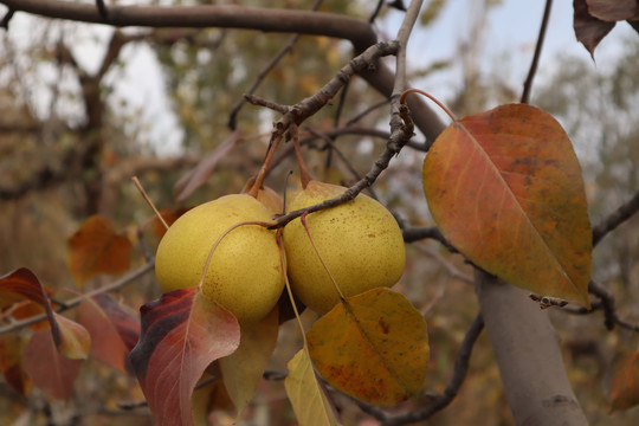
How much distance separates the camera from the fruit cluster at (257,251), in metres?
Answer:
I'd say 0.426 m.
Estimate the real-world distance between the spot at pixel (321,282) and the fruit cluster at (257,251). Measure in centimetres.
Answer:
Roughly 3.5 cm in a straight line.
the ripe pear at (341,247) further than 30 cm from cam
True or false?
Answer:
true
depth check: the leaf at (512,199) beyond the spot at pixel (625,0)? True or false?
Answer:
false
